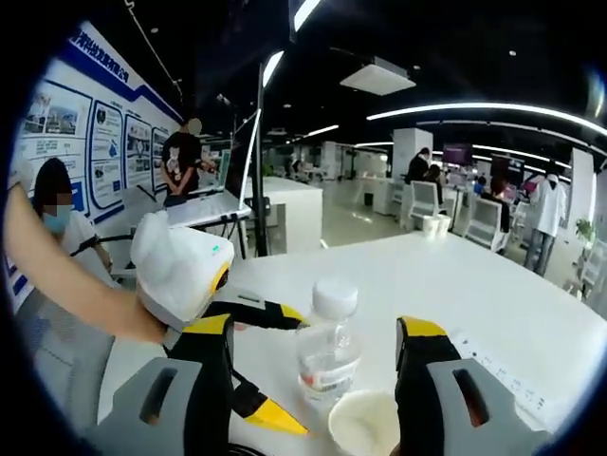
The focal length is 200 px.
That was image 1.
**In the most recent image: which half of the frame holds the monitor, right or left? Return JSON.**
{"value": "right"}

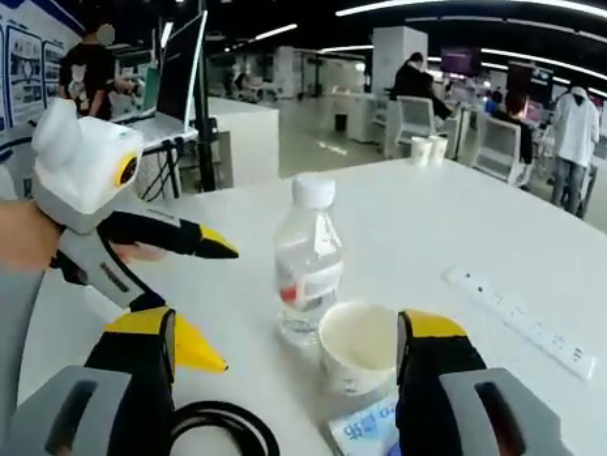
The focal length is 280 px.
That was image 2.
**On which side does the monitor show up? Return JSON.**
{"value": "left"}

